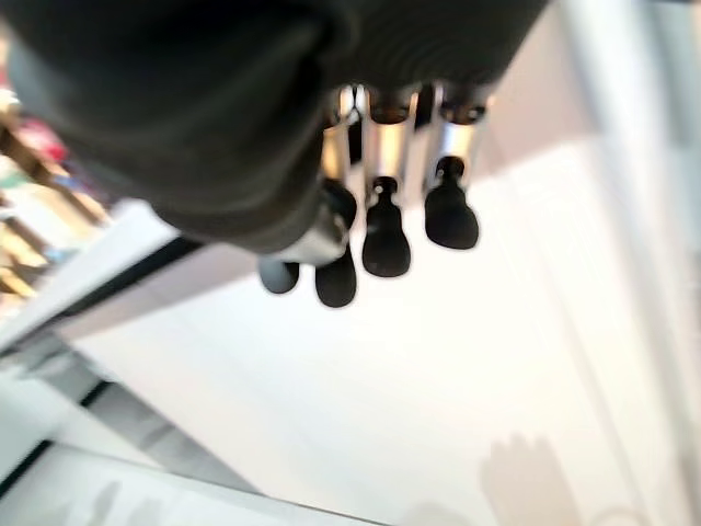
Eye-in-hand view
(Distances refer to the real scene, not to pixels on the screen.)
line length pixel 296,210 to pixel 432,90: 0.11 m
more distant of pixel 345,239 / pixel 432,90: pixel 432,90
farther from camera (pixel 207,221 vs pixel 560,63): pixel 560,63
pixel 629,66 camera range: 0.17 m
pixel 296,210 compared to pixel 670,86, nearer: pixel 296,210
